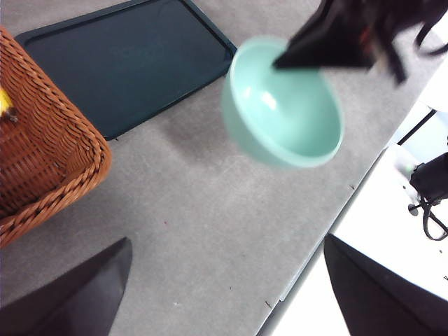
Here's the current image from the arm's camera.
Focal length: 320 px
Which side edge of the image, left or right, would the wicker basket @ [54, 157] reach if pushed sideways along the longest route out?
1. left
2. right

2. right

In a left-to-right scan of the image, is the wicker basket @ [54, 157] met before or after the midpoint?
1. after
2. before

2. before

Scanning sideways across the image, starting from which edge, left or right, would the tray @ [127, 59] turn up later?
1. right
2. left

1. right

